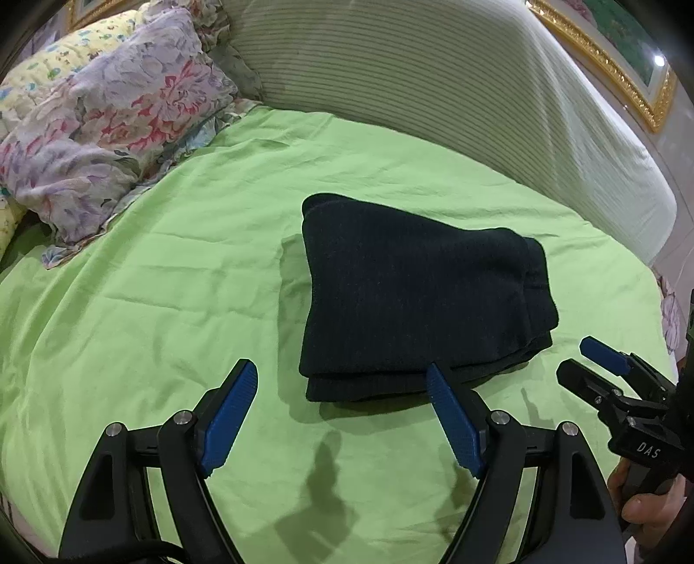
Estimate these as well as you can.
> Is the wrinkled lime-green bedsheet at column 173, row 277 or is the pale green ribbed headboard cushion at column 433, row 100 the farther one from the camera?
The pale green ribbed headboard cushion is further.
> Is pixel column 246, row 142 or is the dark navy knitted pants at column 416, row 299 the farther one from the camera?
Pixel column 246, row 142 is further.
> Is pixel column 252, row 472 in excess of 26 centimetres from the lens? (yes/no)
No.
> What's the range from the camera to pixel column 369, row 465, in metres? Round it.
The depth is 0.17 metres.
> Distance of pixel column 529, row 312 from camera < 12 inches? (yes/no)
Yes.
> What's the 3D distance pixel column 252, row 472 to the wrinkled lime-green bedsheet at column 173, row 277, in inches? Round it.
About 7 inches apart.
